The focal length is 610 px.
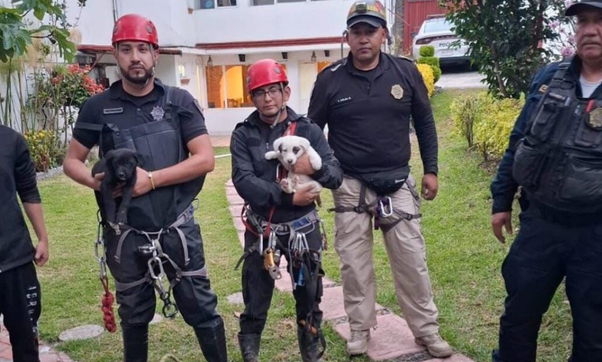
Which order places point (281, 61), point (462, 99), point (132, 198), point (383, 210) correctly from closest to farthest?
point (132, 198) → point (383, 210) → point (462, 99) → point (281, 61)

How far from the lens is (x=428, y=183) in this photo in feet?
12.7

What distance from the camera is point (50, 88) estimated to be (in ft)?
36.2

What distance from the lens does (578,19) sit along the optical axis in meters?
2.80

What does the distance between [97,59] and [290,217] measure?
10.7 m

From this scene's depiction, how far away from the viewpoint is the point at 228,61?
17.8 metres

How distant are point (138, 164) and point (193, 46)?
14912 mm

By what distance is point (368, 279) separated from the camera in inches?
149

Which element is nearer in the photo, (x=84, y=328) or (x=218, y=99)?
(x=84, y=328)

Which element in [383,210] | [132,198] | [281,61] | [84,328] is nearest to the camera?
[132,198]

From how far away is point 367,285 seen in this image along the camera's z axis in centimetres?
380

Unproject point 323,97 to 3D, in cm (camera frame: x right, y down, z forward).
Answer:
(14, -51, 372)

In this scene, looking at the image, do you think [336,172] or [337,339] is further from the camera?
[337,339]

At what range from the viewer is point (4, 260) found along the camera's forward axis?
2.98m

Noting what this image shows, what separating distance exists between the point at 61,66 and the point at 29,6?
8.17 metres

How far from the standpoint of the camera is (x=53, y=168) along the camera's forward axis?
36.1 ft

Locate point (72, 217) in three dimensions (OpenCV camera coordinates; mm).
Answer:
(-2895, 457, 7702)

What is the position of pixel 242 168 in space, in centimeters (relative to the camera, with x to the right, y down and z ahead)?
(-32, -7, 332)

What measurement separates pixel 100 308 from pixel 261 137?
2.28 metres

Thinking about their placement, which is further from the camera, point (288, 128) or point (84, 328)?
point (84, 328)

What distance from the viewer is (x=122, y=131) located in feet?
10.0

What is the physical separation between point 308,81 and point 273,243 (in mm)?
14604

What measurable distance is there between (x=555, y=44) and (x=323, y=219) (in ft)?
11.7
